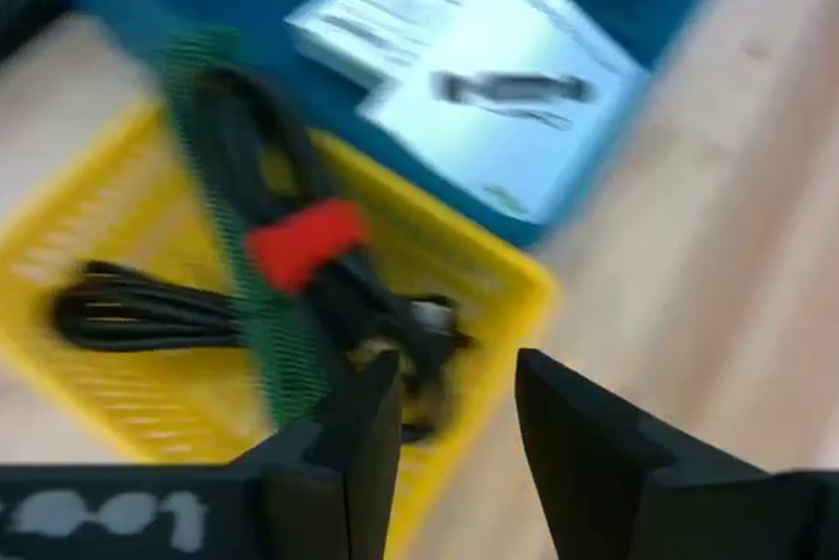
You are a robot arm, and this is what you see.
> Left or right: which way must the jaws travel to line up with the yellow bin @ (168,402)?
I'd say left.
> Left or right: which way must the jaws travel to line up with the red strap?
I'd say left.
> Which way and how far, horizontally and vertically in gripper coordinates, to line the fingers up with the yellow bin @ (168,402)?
It's 9.6 cm to the left and 4.1 cm down.
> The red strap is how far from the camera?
I'd estimate 14.7 cm.
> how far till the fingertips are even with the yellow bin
The yellow bin is 5.2 cm ahead.
